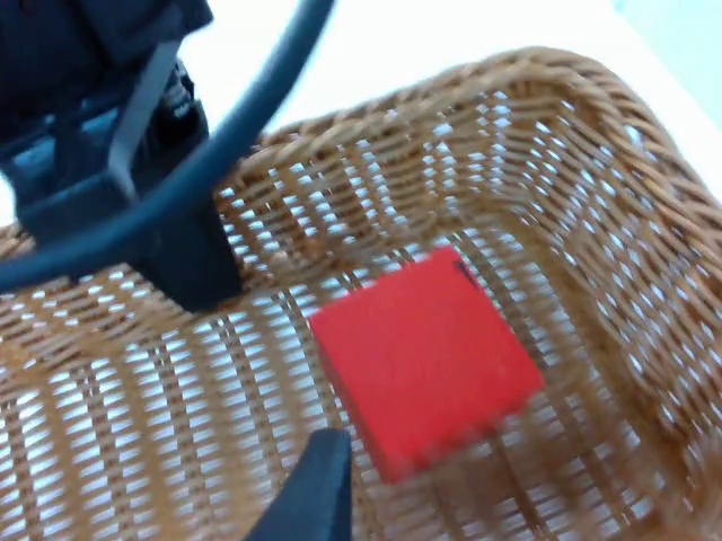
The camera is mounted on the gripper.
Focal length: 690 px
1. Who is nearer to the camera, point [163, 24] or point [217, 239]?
Point [163, 24].
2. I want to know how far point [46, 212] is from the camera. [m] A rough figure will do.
0.16 metres.
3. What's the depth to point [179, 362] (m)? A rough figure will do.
0.30 metres.
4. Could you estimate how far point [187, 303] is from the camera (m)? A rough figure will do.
0.24 metres.
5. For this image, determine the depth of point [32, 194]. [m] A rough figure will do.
0.16 metres.
